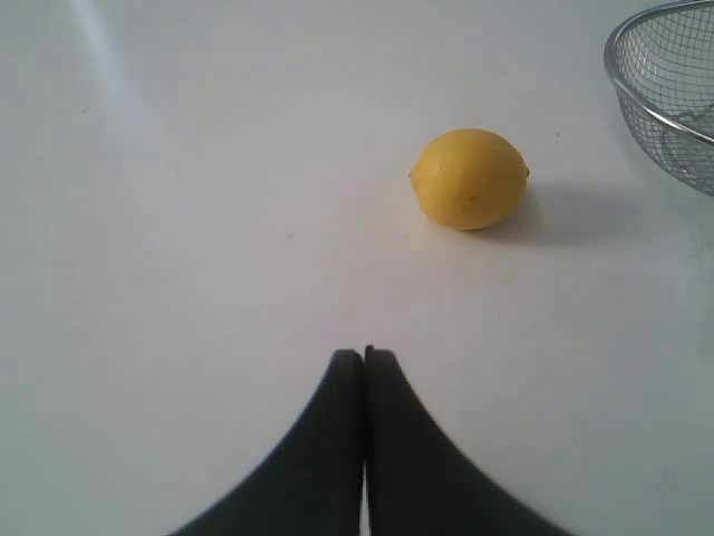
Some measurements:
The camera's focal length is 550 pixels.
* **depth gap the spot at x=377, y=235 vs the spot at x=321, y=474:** 25 cm
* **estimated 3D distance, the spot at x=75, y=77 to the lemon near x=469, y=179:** 38 cm
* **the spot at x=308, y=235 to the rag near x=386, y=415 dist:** Not in the image
